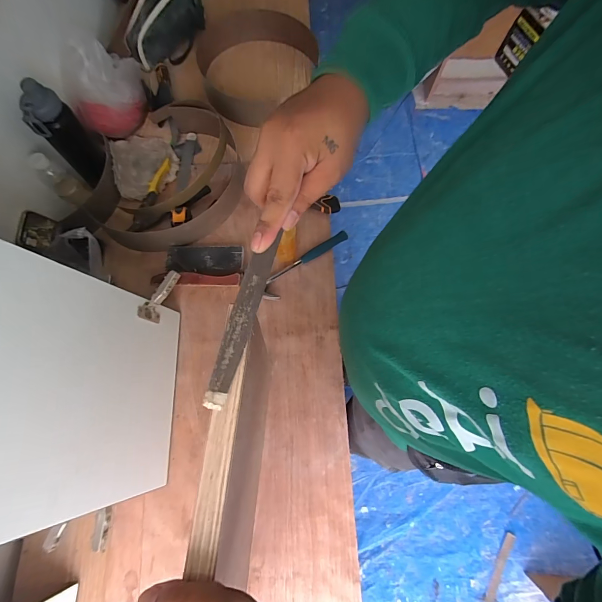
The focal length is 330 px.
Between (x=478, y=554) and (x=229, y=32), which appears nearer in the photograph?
(x=229, y=32)

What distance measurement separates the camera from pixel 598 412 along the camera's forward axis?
156mm

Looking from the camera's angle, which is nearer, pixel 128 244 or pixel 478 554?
pixel 128 244

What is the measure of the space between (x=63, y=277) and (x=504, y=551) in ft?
5.063

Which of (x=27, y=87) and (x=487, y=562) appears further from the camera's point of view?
(x=487, y=562)

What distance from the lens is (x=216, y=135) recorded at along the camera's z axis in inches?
35.53

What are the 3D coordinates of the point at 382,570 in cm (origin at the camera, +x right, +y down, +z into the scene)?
(27.5, 91.1, 112.0)

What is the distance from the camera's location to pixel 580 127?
0.552 ft

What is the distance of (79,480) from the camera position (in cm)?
47.9

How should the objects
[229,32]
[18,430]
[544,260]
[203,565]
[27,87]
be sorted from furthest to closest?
[229,32], [27,87], [18,430], [203,565], [544,260]

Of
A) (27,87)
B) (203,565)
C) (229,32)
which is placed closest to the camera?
(203,565)

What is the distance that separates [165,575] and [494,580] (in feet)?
3.748

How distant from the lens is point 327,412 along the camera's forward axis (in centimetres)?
68.7

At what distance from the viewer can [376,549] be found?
1.142 metres

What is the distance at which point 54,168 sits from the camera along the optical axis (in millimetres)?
691

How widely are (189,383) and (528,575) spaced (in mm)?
1315

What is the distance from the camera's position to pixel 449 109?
1652 millimetres

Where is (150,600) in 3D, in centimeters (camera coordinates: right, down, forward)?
(-9.2, 18.3, 20.3)

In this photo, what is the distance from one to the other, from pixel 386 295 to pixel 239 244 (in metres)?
0.557

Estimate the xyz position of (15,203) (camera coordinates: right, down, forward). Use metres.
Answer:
(-0.611, -0.209, 0.710)

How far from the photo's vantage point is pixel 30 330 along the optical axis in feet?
1.497

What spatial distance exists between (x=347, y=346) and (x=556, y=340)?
0.223 m

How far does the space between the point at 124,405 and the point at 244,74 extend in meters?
0.917
